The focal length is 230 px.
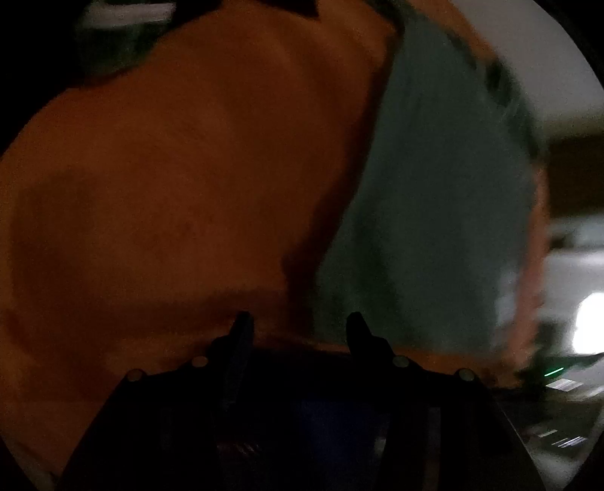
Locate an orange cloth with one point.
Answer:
(170, 170)

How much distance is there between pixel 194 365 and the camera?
0.250ft

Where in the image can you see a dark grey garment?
(434, 189)
